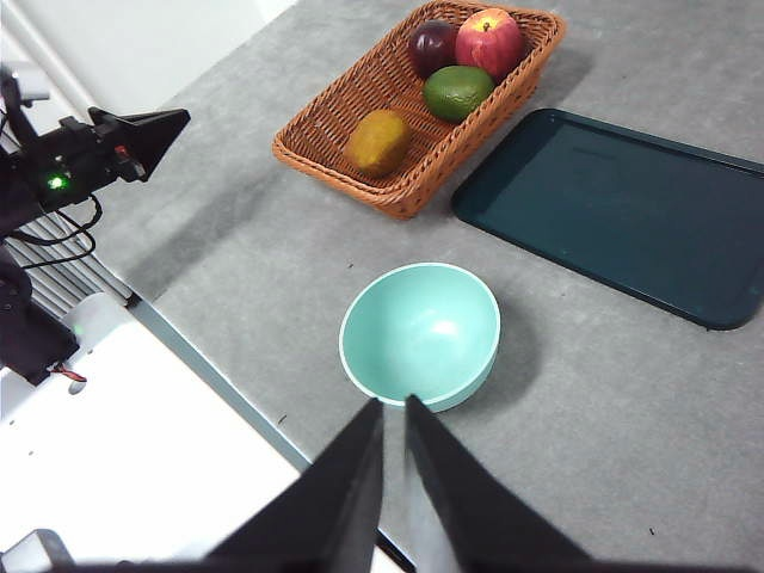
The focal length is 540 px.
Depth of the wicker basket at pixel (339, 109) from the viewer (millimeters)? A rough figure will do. ~595 mm
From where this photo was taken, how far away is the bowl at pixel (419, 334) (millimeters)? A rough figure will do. ~431 mm
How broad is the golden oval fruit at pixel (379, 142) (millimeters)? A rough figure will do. ~57 mm
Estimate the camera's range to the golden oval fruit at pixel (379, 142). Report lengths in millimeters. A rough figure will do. ~523 mm
